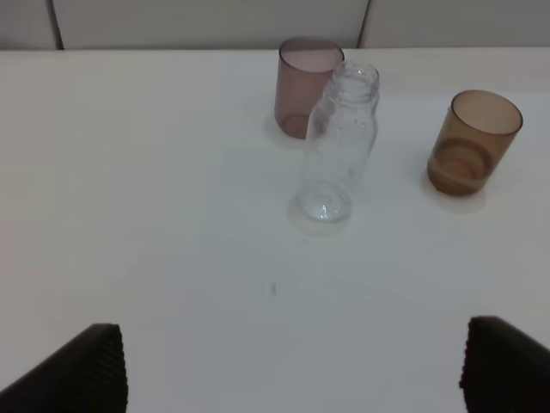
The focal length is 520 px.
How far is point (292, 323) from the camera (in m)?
0.430
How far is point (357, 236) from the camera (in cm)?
50.3
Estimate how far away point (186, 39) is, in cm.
70.3
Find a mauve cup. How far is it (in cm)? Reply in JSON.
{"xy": [308, 59], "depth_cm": 58.4}
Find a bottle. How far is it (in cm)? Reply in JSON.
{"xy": [340, 135], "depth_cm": 44.2}
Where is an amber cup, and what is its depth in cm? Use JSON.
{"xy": [482, 124], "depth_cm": 53.4}
